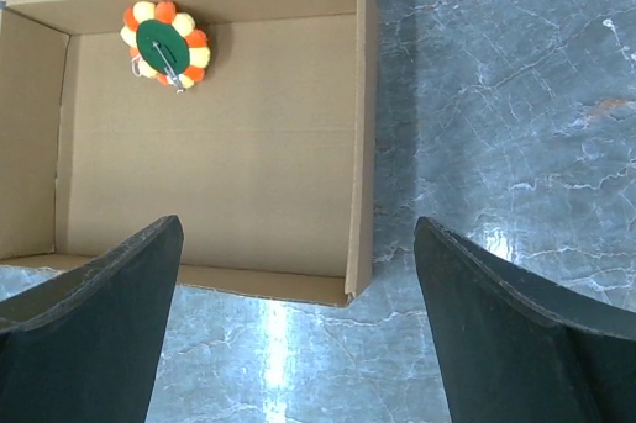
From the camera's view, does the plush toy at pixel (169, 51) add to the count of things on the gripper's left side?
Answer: yes
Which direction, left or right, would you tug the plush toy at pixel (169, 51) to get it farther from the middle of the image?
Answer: left
